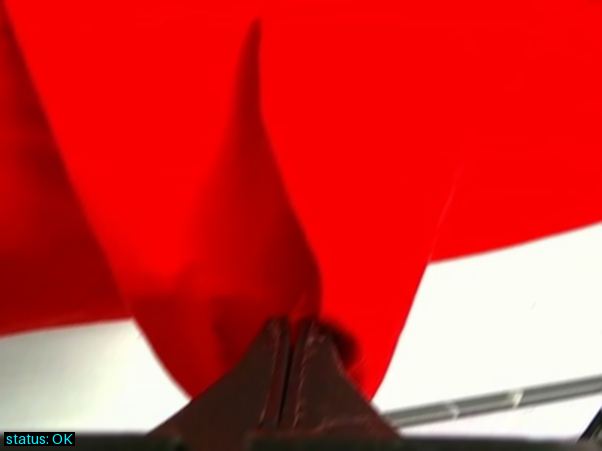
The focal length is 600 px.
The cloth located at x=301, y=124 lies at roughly 196mm from the camera.
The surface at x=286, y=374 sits 105mm from the camera.
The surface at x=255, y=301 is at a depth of 186mm.
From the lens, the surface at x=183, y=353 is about 178mm away.
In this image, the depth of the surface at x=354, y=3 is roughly 198mm.
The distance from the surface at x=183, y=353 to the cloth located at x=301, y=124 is 81mm.
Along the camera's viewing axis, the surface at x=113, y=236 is 173mm out.
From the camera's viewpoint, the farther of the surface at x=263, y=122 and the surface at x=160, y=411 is the surface at x=160, y=411.
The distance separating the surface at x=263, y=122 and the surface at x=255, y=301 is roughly 56mm.
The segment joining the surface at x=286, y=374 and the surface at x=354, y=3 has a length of 136mm.
